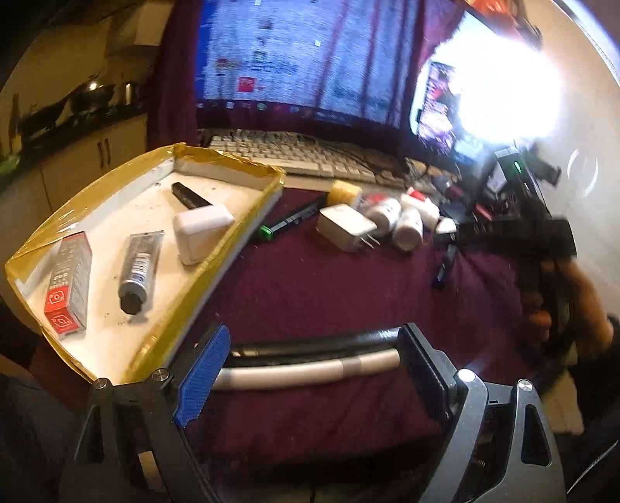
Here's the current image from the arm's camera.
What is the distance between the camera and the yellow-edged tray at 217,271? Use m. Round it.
0.15 meters
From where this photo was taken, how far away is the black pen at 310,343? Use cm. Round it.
14 centimeters
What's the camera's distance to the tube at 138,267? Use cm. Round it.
14 centimeters
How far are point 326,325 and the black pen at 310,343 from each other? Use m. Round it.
0.03 meters
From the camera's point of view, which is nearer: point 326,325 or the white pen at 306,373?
The white pen at 306,373
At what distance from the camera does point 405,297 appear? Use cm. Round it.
20 centimeters
